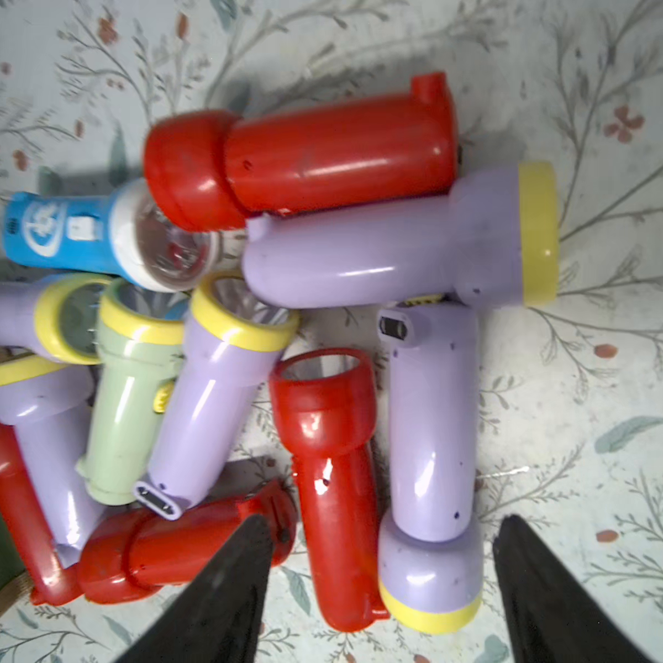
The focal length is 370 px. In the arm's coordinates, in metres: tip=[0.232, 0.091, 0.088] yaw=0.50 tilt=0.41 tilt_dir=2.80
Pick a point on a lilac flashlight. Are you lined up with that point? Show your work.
Lilac flashlight: pixel (434, 424)
Going straight down, the gripper lands at: (426, 444)
Error right in the picture ≈ 0.002 m
Error up in the picture ≈ 0.008 m
Picture right, in the arm's axes = (cos(yaw), sin(yaw)) = (cos(0.50), sin(0.50)) = (0.878, 0.479)
Picture up, in the arm's axes = (-sin(yaw), cos(yaw)) = (-0.479, 0.878)
Move = error right × picture right + error up × picture up = 0.002 × (0.878, 0.479) + 0.008 × (-0.479, 0.878) = (-0.002, 0.008) m
Goal = tip + move = (0.232, 0.091) + (-0.002, 0.008) = (0.230, 0.099) m
Length of the move = √((-0.002)² + 0.008²) = 0.008 m
Lined up (within 0.02 m)? 0.008 < 0.02, so yes
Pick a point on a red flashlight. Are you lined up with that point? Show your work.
Red flashlight: pixel (332, 487)
Going straight down, the gripper lands at: (426, 444)
Error right in the picture ≈ -0.041 m
Error up in the picture ≈ -0.024 m
Picture right, in the arm's axes = (cos(yaw), sin(yaw)) = (cos(0.50), sin(0.50)) = (0.878, 0.479)
Picture up, in the arm's axes = (-sin(yaw), cos(yaw)) = (-0.479, 0.878)
Move = error right × picture right + error up × picture up = -0.041 × (0.878, 0.479) + (-0.024) × (-0.479, 0.878) = (-0.025, -0.041) m
Goal = tip + move = (0.232, 0.091) + (-0.025, -0.041) = (0.207, 0.050) m
Length of the move = √((-0.025)² + (-0.041)²) = 0.048 m
Lined up (within 0.02 m)? 0.048 ≥ 0.02, so no
